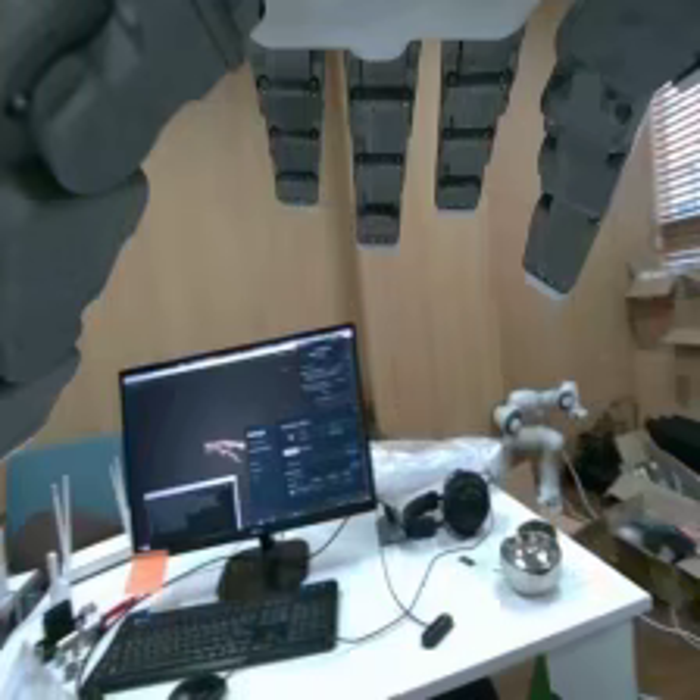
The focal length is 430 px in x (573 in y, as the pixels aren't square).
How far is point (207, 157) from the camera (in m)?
2.63
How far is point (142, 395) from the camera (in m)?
0.96
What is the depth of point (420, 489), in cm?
108.5
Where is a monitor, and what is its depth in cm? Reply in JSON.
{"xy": [248, 442], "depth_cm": 96.6}
